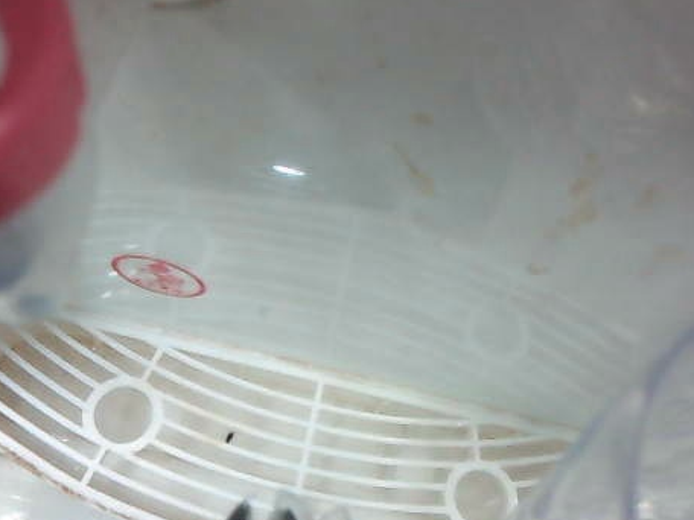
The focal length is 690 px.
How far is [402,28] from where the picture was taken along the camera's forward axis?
0.088 meters

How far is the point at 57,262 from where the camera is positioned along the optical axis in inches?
7.53

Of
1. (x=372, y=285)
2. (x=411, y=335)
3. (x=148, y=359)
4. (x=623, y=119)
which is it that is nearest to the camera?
(x=623, y=119)

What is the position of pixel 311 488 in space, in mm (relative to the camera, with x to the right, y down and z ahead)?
(-12, 74, 223)

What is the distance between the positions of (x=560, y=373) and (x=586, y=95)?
118mm

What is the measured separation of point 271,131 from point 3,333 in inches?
6.05

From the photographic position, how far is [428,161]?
114mm

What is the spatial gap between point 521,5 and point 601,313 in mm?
91

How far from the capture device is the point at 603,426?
0.224m

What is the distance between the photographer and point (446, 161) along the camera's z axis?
0.113 meters

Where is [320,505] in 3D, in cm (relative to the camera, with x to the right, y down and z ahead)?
(-0.9, 7.9, 22.2)

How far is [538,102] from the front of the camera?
0.315ft

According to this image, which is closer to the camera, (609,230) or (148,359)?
(609,230)

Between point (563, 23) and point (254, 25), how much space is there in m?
0.039

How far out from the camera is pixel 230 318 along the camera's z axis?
208 mm

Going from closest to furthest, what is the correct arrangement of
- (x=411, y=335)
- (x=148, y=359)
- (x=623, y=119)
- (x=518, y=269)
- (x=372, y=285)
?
(x=623, y=119), (x=518, y=269), (x=372, y=285), (x=411, y=335), (x=148, y=359)

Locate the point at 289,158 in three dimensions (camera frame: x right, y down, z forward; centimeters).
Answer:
(-1.0, -1.8, 12.1)

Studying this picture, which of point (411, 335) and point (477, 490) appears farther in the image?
point (477, 490)

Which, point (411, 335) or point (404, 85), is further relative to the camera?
point (411, 335)

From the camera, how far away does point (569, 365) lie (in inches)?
7.42

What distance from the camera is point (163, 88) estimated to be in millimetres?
109

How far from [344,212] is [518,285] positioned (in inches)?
1.69

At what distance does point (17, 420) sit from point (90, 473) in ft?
0.095
